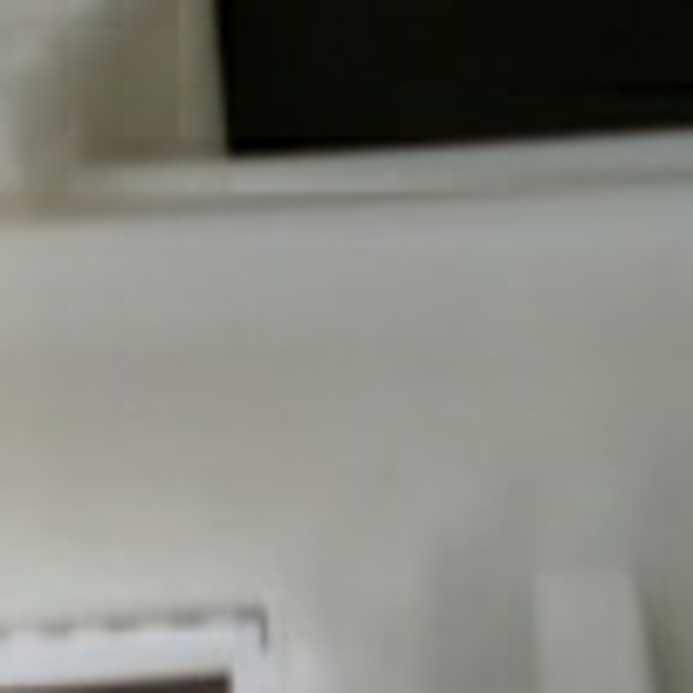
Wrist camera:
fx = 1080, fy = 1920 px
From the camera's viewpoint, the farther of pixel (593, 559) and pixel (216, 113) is pixel (216, 113).
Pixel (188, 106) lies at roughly 5.2 inches from the camera.
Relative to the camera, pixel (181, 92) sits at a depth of 5.2 inches.
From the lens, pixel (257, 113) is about 5.3 inches away.
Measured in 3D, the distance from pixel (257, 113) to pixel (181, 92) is 0.3 inches.
